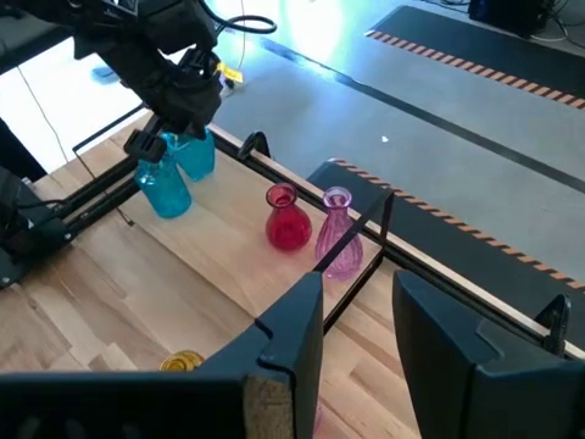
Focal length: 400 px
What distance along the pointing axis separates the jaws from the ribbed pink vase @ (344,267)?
0.395 m
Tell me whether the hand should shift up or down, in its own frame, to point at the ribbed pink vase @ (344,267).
down
